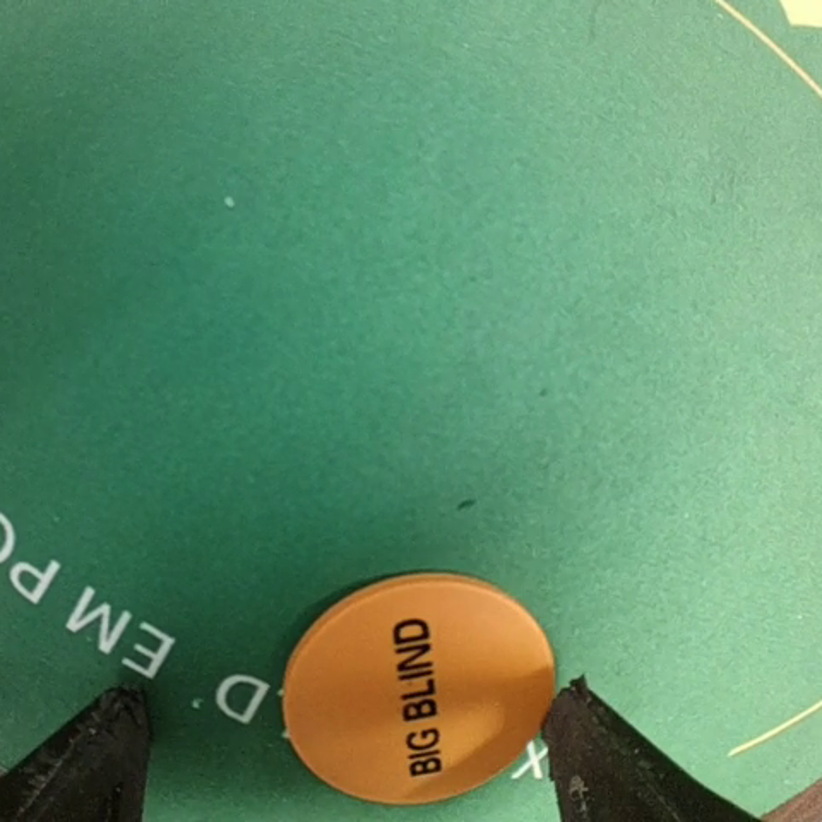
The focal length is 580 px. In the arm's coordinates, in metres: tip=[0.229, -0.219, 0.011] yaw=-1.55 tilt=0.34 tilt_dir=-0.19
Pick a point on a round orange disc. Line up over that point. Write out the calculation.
Round orange disc: pixel (420, 685)
Going straight down, the gripper lands at: (348, 720)
Error right in the image: about 0.012 m
Error up in the image: about 0.009 m
Image right, in the arm's axes = (cos(yaw), sin(yaw)) = (cos(-1.55), sin(-1.55)) = (0.021, -1.000)
Image up, in the arm's axes = (-sin(yaw), cos(yaw)) = (1.000, 0.021)
Move = error right * image right + error up * image up = 0.012 * (0.021, -1.000) + 0.009 * (1.000, 0.021) = (0.009, -0.012) m
New position = tip + move = (0.229, -0.219) + (0.009, -0.012) = (0.238, -0.231) m
Length of the move = sqrt(0.009^2 + (-0.012)^2) = 0.015 m
Lined up before moving (within 0.02 m)? 0.015 < 0.02, so yes
